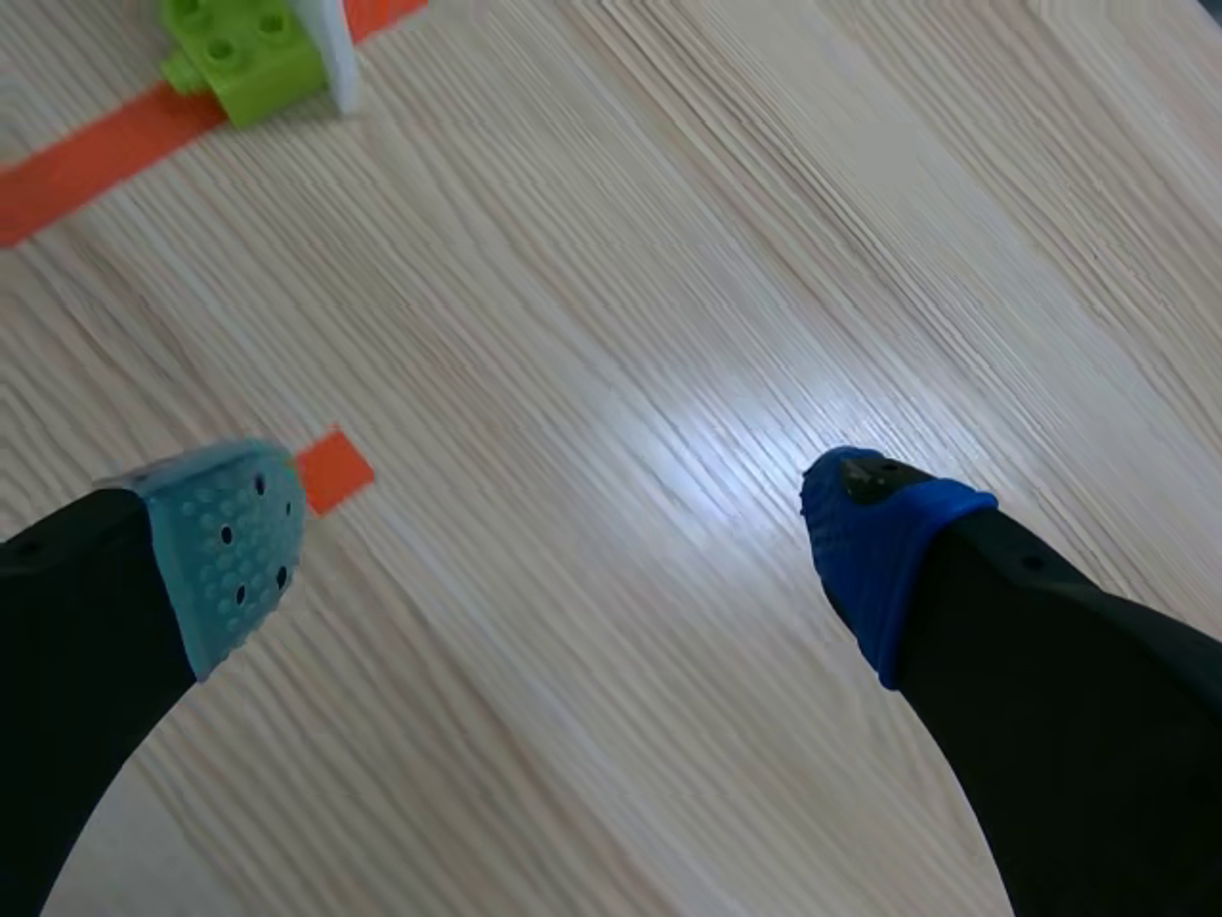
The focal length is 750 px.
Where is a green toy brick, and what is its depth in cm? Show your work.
Position in the image: (243, 52)
Edge pixels: (165, 63), (321, 63)
Size in pixels = 321 − 165 = 156 px
Actual size ≈ 4.3 cm
Distance = focal length × actual size ÷ size in pixels = 750 × 4.3 ÷ 156 = 20.7 cm
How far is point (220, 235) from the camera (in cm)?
22.4
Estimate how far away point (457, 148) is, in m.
0.244
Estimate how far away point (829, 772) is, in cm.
23.2
